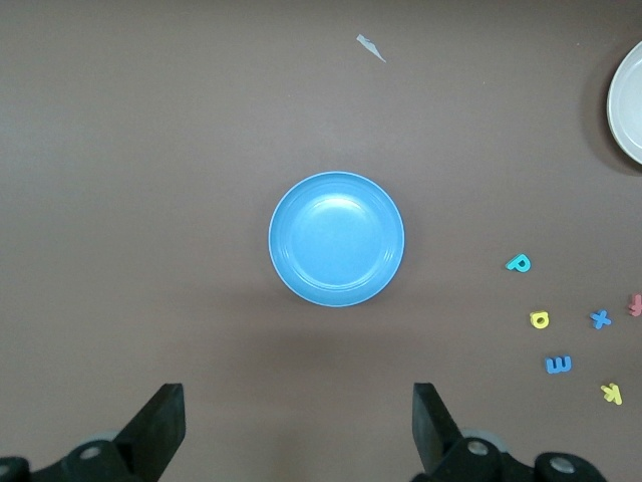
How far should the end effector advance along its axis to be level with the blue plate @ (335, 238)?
0.423 meters

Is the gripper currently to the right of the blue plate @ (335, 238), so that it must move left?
no

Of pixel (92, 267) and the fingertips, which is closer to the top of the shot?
pixel (92, 267)

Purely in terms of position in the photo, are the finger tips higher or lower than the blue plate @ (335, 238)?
lower

